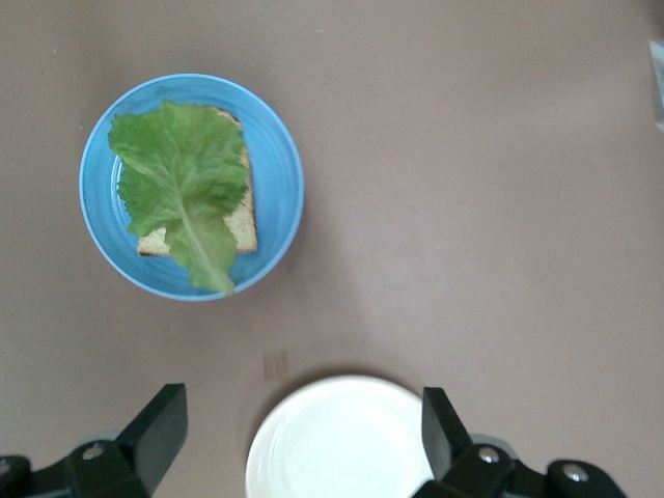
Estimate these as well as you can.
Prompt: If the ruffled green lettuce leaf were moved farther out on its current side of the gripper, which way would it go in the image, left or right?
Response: left

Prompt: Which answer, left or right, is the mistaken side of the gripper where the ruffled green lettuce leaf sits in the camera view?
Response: right

